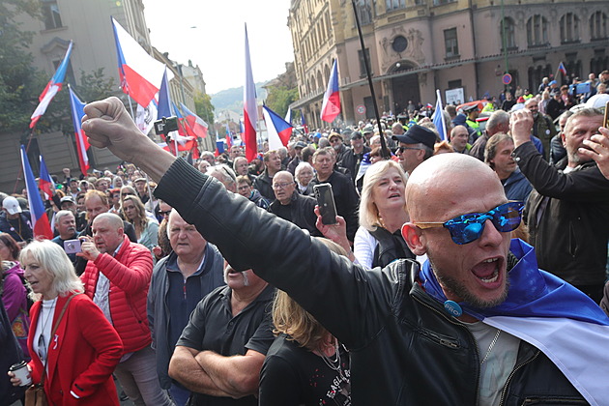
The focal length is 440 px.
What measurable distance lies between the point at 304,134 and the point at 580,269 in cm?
2149

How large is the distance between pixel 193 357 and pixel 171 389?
120 cm

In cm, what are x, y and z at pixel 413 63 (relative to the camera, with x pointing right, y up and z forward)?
(1016, 1305, 4109)

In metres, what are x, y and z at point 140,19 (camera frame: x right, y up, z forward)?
(-15.11, 16.89, 40.56)

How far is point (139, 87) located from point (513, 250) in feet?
26.4

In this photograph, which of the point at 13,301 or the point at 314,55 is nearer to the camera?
the point at 13,301

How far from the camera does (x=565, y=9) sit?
43031 mm

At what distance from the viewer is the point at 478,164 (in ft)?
4.74

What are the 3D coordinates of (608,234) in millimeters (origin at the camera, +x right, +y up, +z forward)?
(2111, -218, 3055)

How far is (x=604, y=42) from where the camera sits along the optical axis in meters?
45.7

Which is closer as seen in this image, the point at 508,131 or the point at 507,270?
the point at 507,270

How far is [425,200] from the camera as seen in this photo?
1448mm

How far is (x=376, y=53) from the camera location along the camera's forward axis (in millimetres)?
43562

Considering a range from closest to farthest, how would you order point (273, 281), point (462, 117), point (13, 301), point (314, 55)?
point (273, 281) < point (13, 301) < point (462, 117) < point (314, 55)

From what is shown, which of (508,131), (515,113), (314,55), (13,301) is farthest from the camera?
(314,55)

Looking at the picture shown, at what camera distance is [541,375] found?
1.22 meters

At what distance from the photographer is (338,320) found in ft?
4.38

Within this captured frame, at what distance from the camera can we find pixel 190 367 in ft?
7.62

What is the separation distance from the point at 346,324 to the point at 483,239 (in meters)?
0.50

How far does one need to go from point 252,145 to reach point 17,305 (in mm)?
4314

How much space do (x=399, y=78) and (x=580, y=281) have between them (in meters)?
41.8

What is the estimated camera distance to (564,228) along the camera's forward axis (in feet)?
10.1

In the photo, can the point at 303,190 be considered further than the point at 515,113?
Yes
